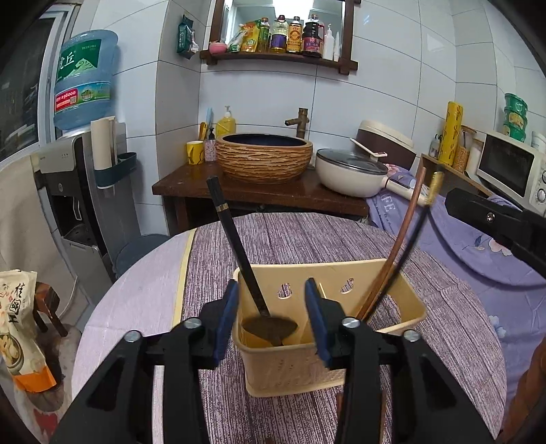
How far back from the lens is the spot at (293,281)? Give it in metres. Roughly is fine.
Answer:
Depth: 0.17 metres.
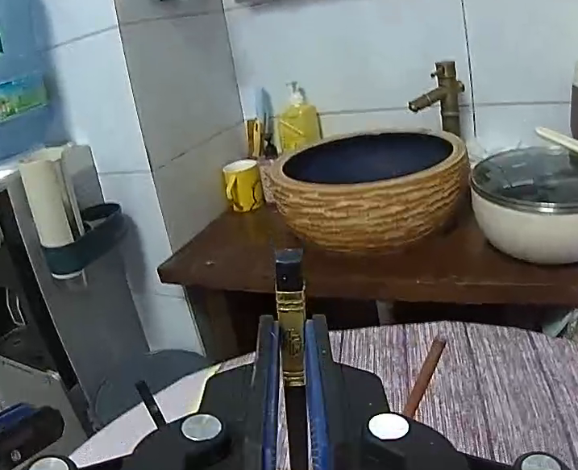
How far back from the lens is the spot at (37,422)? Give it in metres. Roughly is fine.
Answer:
Depth: 0.20 metres.
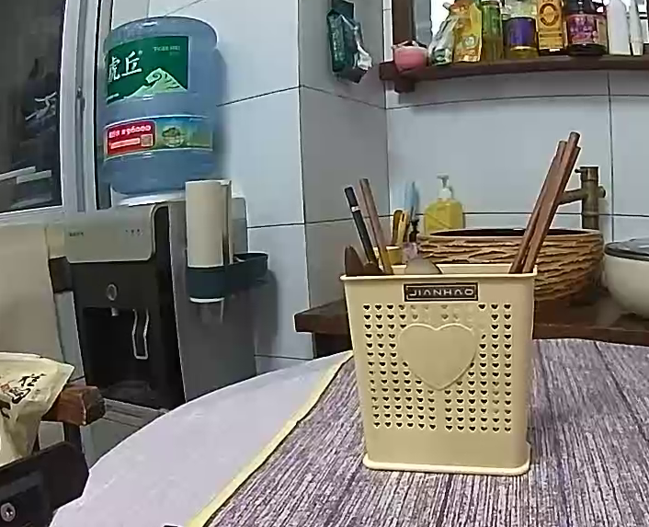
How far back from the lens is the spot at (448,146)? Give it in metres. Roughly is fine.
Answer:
Depth: 1.43 metres.
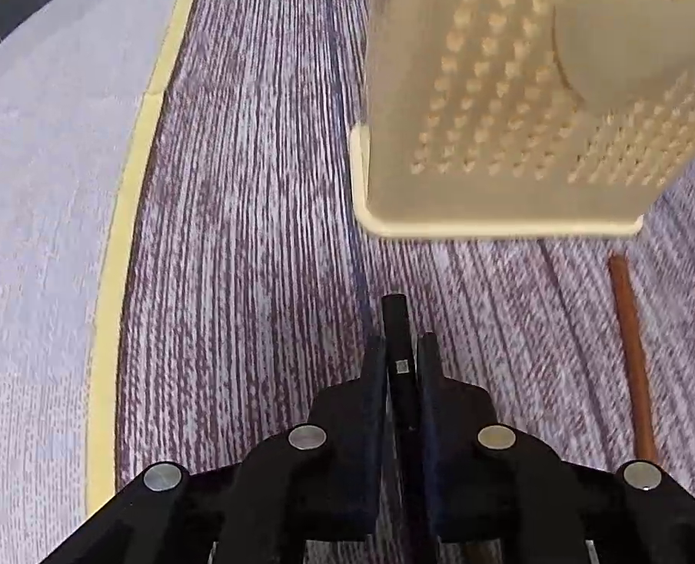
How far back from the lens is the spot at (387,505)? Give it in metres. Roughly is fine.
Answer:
Depth: 0.13 metres.
